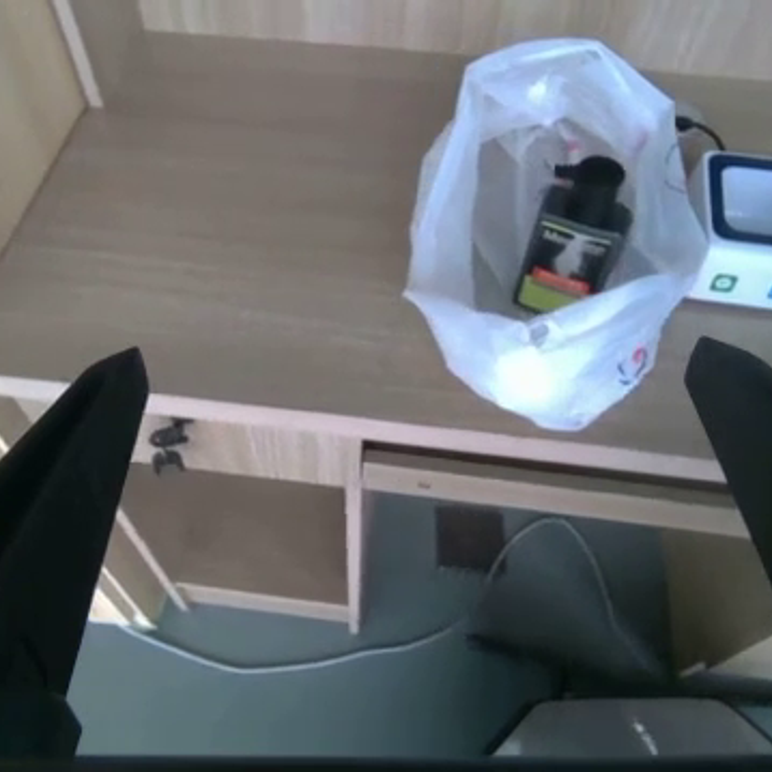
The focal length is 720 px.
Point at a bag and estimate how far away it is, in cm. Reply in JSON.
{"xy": [542, 375], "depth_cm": 43.6}
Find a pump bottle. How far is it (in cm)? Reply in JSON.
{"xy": [575, 224], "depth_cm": 48.8}
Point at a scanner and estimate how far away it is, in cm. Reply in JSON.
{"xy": [762, 224], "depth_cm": 55.1}
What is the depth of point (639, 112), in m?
0.592
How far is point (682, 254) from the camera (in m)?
0.528
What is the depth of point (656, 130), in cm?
59.3
